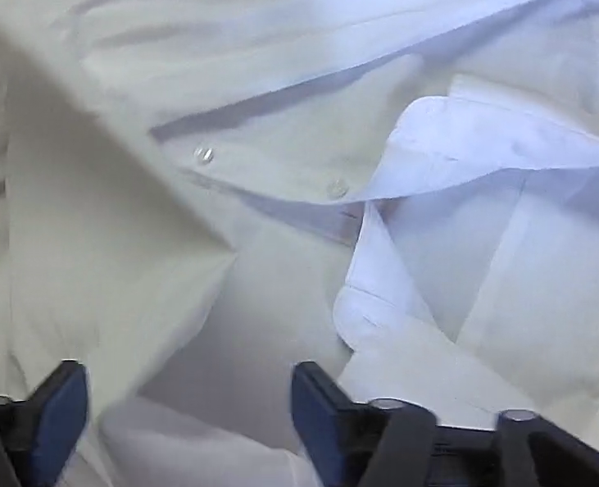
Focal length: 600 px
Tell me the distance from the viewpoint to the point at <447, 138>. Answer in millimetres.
It's about 297 millimetres away.

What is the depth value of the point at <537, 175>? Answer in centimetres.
Depth: 30.6 centimetres.

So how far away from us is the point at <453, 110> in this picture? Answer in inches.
About 11.7 inches from the camera.

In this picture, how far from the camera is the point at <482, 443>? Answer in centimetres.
Depth: 8.9 centimetres.

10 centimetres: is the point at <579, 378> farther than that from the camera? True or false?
True

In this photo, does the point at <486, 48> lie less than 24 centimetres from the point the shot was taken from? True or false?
False

